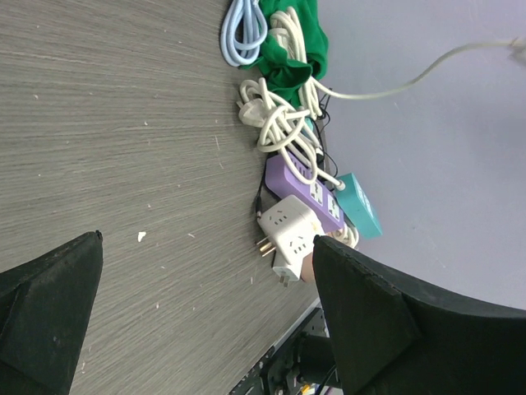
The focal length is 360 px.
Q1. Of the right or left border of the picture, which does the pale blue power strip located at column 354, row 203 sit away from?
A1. left

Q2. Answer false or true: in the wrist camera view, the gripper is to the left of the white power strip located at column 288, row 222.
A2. true

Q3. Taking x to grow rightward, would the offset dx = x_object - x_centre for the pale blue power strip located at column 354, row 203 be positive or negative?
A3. positive

